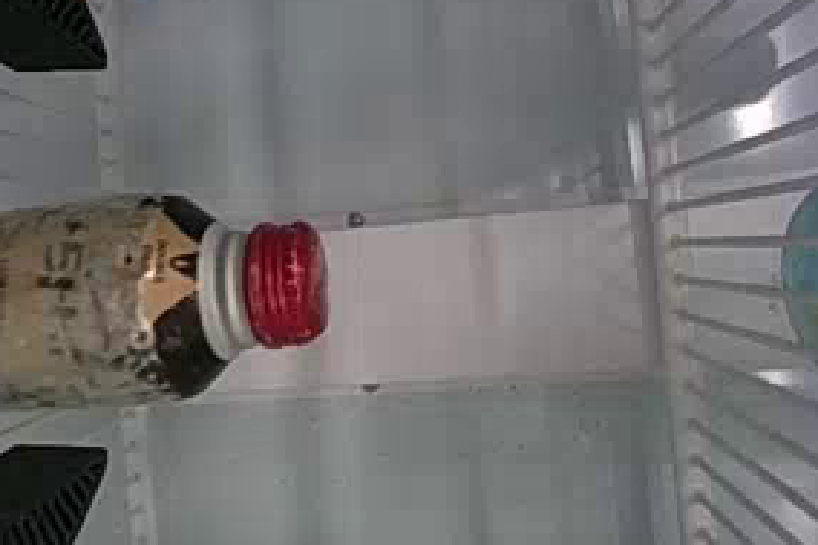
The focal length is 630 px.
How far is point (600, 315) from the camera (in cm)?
30.9
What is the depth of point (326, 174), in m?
0.346
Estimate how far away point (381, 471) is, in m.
0.341
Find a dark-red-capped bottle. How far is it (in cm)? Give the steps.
Position in the image: (53, 304)
Opposite edges: (95, 198), (106, 405)
Span in pixels = sqrt((106 - 95)^2 + (405 - 198)^2) = 207 px
Real span: about 6.2 cm
Distance from the camera = focal length * real span / span in pixels = 630 * 6.2 / 207 = 18.9 cm
